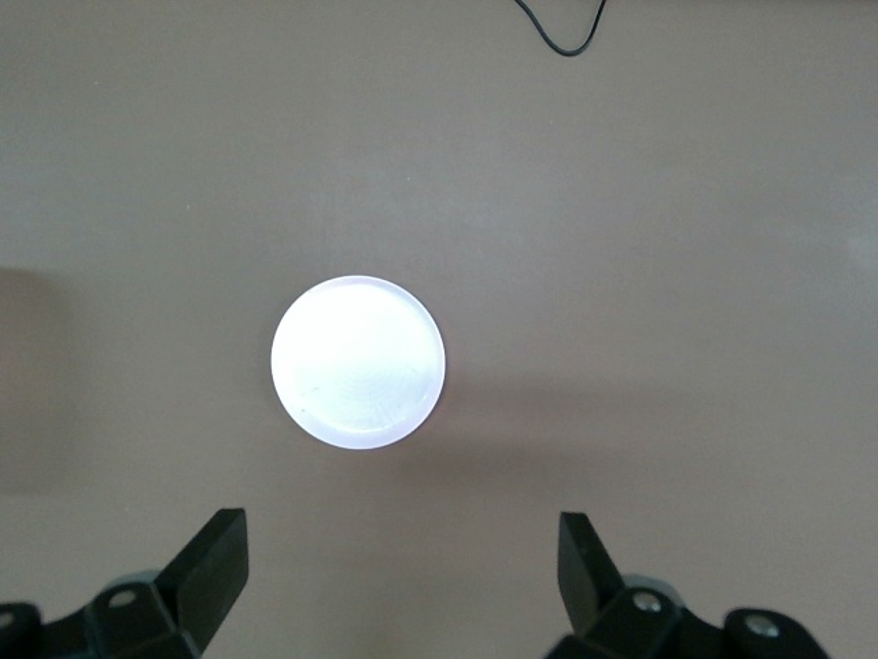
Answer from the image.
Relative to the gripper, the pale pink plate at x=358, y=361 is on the left.
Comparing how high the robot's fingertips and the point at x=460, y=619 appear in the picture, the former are higher.
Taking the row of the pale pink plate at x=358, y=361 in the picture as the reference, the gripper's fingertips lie below it.
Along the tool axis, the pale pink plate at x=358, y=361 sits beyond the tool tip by 408 mm.
